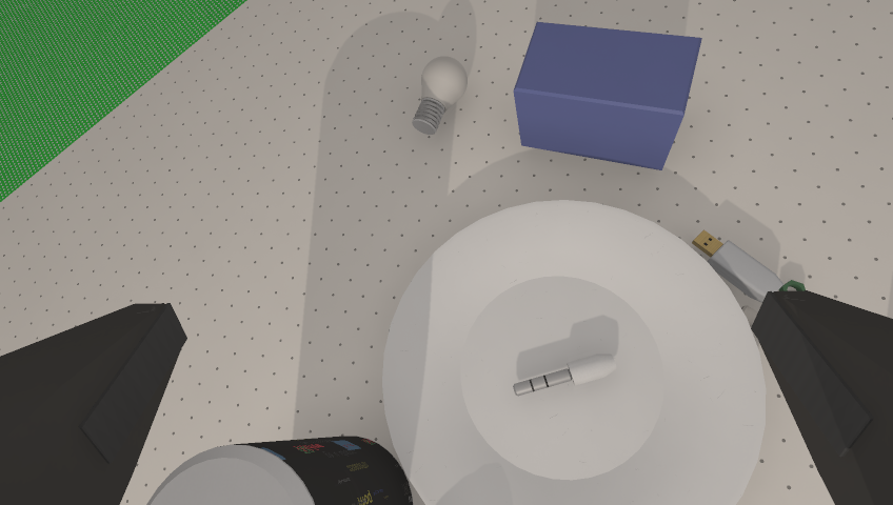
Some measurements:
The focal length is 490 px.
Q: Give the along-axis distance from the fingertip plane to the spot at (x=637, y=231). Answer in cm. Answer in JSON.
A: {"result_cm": 15.3}
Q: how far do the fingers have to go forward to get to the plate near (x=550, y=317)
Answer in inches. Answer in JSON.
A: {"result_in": 5.2}
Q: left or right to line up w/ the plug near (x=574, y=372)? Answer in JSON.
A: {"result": "right"}
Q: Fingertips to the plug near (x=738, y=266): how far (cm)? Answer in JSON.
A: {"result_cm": 21.4}
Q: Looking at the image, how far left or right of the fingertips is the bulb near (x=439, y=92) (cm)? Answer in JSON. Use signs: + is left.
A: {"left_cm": 1.0}
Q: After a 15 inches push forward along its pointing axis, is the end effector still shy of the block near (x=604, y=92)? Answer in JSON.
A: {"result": false}
